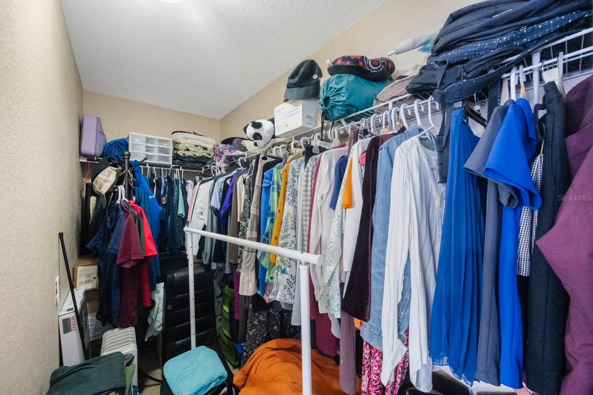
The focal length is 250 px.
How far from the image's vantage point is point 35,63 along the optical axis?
0.92 m

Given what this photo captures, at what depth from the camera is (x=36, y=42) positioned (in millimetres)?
939

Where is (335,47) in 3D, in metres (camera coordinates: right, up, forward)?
(0.29, 1.11, 1.81)

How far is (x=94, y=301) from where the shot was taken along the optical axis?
188 cm

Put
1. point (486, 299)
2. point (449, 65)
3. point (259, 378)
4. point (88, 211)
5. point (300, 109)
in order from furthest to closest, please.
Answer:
1. point (88, 211)
2. point (300, 109)
3. point (259, 378)
4. point (449, 65)
5. point (486, 299)

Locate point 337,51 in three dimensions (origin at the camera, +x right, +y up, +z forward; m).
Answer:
(0.30, 1.07, 1.80)

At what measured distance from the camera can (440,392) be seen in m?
1.08

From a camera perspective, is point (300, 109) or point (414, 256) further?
point (300, 109)

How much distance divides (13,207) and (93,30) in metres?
1.66

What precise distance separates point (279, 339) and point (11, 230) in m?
1.29

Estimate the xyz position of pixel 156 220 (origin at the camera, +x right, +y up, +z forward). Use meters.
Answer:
(-1.31, -0.21, 2.30)

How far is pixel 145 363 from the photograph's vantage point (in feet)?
6.89

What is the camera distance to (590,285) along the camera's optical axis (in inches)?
18.1

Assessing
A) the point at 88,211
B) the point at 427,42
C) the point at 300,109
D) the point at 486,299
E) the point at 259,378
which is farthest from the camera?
the point at 88,211

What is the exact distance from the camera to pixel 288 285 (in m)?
1.13

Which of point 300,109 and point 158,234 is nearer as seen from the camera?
point 300,109

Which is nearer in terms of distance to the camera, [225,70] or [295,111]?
[295,111]

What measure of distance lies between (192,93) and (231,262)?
2.00 m

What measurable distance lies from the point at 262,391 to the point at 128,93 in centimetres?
302

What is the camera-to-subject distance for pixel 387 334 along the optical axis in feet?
2.38

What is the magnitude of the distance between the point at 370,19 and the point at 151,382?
9.89 feet

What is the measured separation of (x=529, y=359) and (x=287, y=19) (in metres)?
1.98

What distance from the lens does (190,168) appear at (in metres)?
2.90
